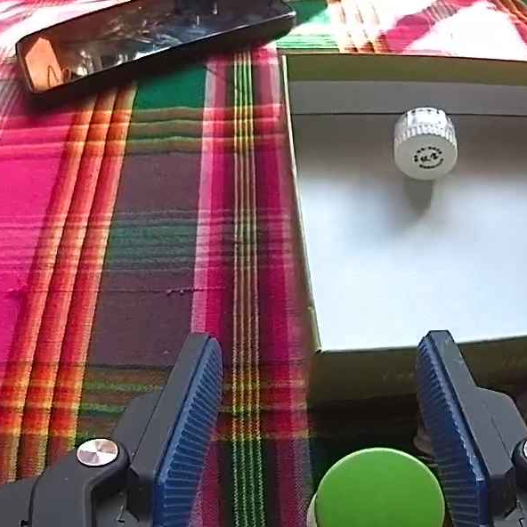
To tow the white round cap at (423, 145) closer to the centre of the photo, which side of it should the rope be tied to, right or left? Left
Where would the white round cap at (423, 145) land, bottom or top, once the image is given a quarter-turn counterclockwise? Top
